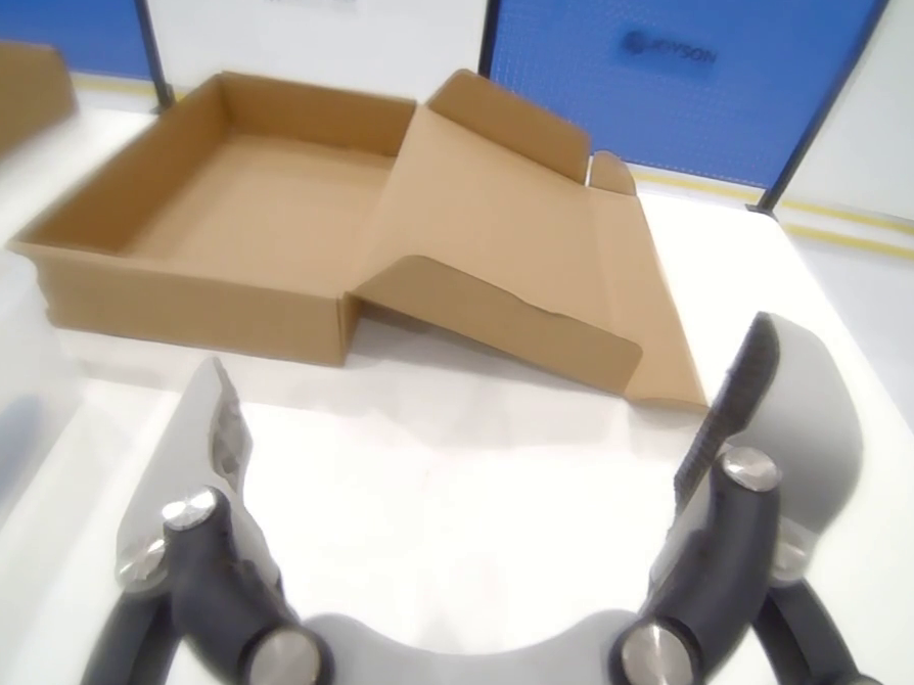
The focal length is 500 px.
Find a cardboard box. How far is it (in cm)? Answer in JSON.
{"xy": [264, 209], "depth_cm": 45.6}
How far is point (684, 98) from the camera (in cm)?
216.7
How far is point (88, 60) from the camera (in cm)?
225.1
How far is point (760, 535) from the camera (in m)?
0.066
